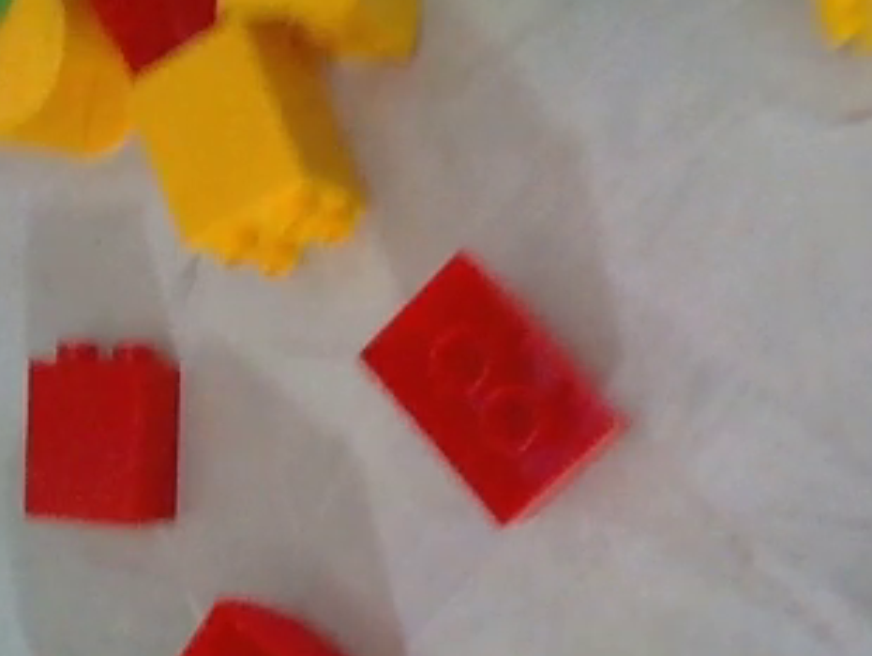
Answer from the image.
Left or right: in which direction does the yellow brick at [251, 159] need to move to be horizontally centred, with the camera kept still? Right.
Would the yellow brick at [251, 159] be narrow enough for fingers opened to 2.9 cm? No.
